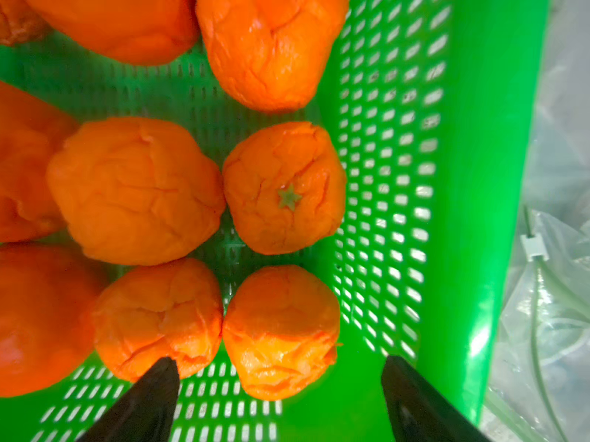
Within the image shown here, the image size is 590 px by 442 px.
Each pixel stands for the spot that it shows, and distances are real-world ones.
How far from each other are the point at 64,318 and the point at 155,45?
0.423 feet

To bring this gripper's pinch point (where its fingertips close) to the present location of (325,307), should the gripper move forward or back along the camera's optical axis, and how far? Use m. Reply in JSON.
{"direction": "forward", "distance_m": 0.030}

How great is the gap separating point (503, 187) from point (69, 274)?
0.613 ft

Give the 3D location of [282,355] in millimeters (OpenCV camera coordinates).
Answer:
(-6, 58, 113)

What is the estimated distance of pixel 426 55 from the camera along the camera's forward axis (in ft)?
0.281

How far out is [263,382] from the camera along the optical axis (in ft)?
0.382

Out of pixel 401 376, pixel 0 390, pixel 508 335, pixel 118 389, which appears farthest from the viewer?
pixel 508 335

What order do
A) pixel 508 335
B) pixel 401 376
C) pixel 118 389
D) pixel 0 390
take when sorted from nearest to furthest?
1. pixel 401 376
2. pixel 0 390
3. pixel 118 389
4. pixel 508 335

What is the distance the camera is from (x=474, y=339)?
0.265ft

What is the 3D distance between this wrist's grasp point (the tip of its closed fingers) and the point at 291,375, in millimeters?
28

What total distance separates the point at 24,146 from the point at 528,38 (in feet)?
0.560

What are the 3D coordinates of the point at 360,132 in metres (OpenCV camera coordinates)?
(0.031, -0.040, 0.121)

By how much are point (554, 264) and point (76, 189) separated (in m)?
0.289

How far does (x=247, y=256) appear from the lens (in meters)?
0.159

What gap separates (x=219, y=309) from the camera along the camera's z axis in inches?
5.08

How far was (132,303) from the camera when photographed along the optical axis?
0.109 m

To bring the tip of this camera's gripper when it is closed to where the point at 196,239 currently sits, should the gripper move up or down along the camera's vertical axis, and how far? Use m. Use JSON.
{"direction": "up", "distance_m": 0.043}

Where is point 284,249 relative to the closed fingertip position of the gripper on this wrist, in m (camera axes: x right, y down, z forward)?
(0.000, -0.038, 0.024)

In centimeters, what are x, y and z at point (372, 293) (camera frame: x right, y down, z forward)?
(3.7, 3.2, 12.0)

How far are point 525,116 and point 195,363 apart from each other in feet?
0.493

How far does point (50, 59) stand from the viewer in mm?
132

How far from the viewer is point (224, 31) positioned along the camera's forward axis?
0.096 meters

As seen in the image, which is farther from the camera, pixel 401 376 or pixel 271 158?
pixel 271 158

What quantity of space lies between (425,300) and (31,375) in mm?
173

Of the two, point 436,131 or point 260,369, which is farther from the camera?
point 260,369

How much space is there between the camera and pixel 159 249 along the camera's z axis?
103 mm
